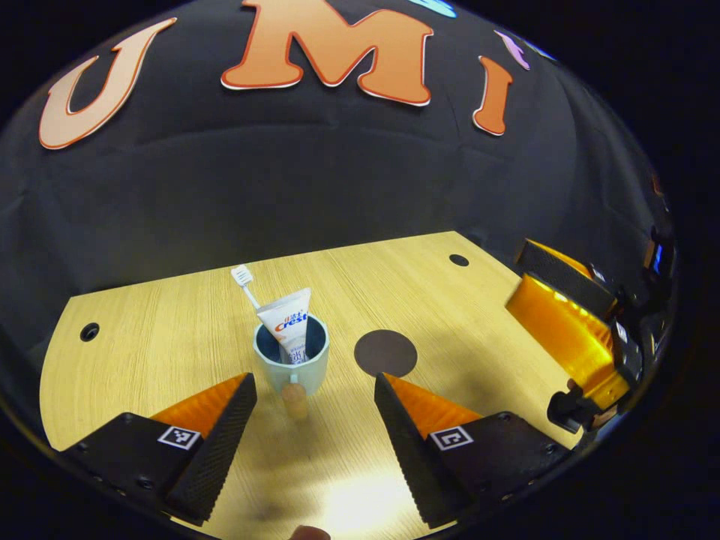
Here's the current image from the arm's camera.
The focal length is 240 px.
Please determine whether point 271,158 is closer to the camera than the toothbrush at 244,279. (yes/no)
No.
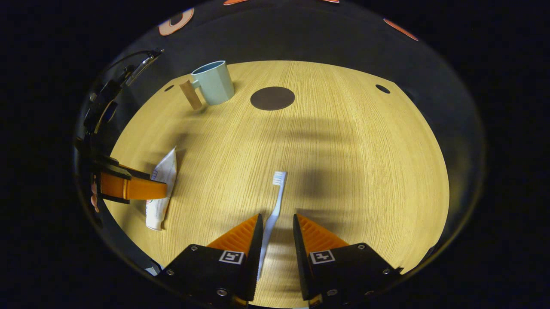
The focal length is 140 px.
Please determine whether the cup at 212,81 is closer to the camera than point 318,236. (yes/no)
No.
